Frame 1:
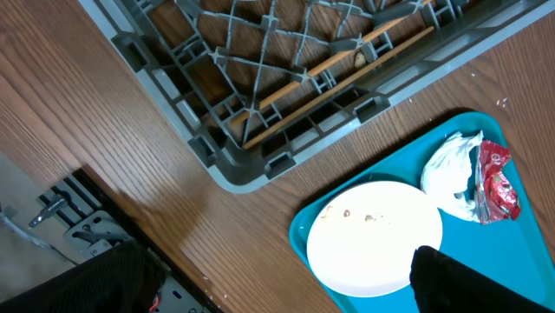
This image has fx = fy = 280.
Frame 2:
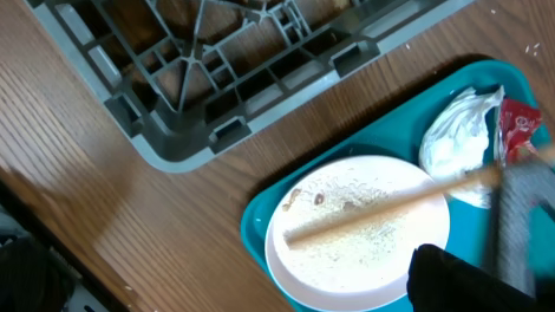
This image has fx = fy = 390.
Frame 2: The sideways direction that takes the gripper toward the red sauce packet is right.
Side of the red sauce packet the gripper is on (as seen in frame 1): left
